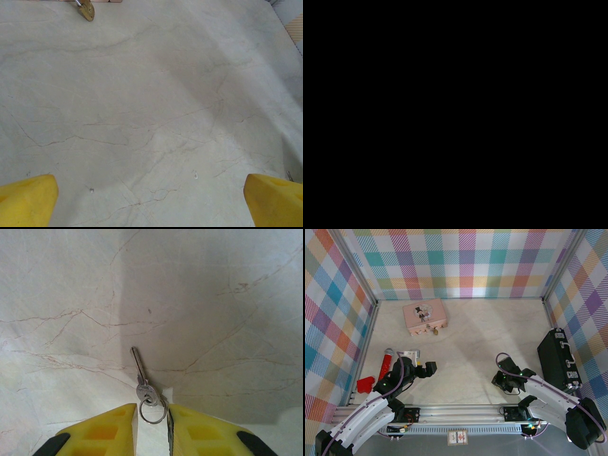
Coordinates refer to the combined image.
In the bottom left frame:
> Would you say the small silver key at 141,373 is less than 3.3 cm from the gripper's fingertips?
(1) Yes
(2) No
(1)
